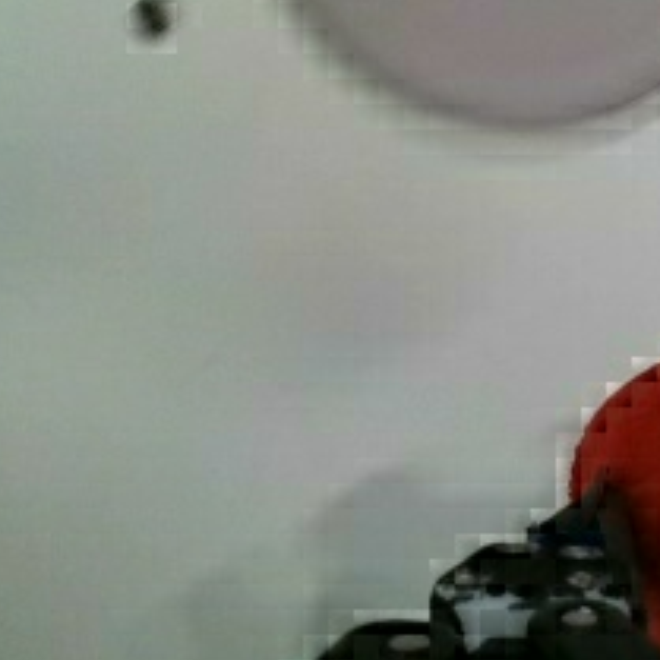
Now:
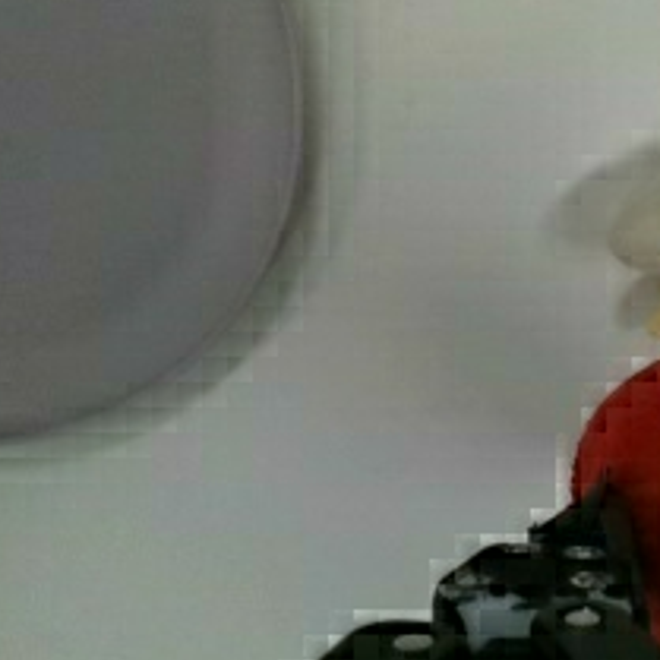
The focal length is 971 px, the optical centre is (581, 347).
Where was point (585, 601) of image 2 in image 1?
on the gripper
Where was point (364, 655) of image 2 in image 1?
on the gripper
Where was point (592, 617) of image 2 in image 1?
on the gripper
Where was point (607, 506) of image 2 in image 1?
on the gripper
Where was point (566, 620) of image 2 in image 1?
on the gripper
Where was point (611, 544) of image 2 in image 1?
on the gripper
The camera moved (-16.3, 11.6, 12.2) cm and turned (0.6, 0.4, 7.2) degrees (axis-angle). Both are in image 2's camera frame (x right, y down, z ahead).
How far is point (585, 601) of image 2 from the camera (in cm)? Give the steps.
Same point in image 1: it moves with the camera, so can't triangulate
Depth ~ 11.3 cm
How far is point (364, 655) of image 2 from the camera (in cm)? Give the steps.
Same point in image 1: it moves with the camera, so can't triangulate
Depth ~ 10.2 cm
